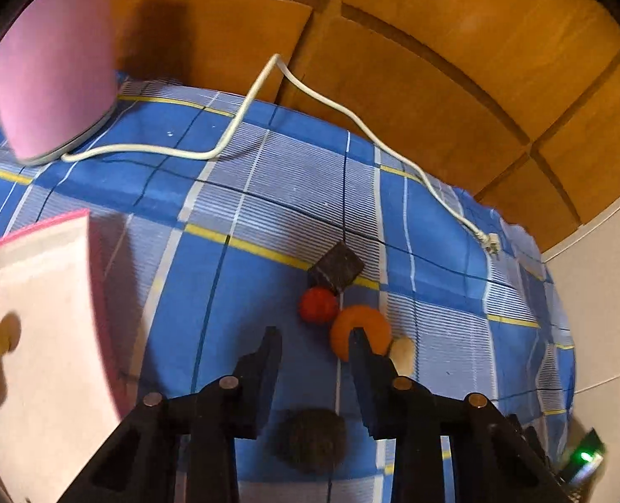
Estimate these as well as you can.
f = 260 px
Say the depth of the blue checked cloth @ 241,293. In cm, please. Answer in JSON.
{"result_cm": 16.6}
Estimate depth: the orange @ 372,321. In cm, please. Answer in JSON.
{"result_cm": 16.0}
Which lies at a shorter distance from the camera: the red fruit @ 318,305 or the spot at 328,94? Answer in JSON.
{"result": "red fruit @ 318,305"}
Has the dark round fruit @ 312,439 got more than 20 cm of space between it and the camera? Answer in JSON.
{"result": false}
What's the length of the vector from the spot at 514,227 to the blue checked cloth @ 241,293? In cm, please. Answer in JSON.
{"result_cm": 57.6}
Verify: the spot at 196,60 has smaller depth from the camera than the dark cube @ 336,268. Answer in JSON.
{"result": false}
Depth order question: does the spot at 315,283 come after the spot at 273,100 going away from the camera? Answer in JSON.
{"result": false}
